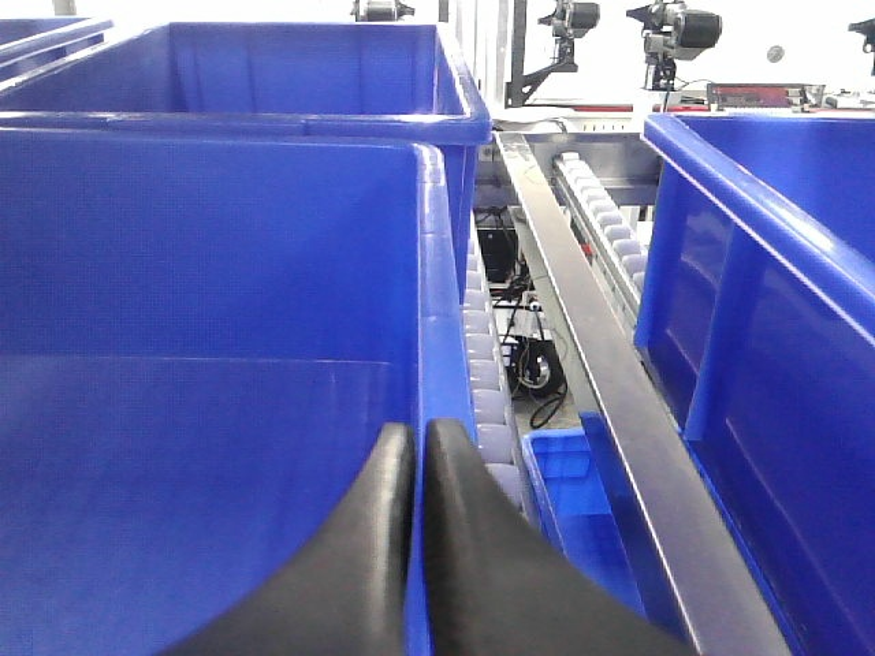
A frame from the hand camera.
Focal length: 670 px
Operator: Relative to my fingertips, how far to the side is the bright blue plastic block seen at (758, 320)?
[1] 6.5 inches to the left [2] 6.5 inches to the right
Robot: 2
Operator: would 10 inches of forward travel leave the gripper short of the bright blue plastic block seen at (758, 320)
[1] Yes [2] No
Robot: 2
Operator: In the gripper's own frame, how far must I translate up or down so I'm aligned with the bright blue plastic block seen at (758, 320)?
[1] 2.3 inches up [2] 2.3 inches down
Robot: 2
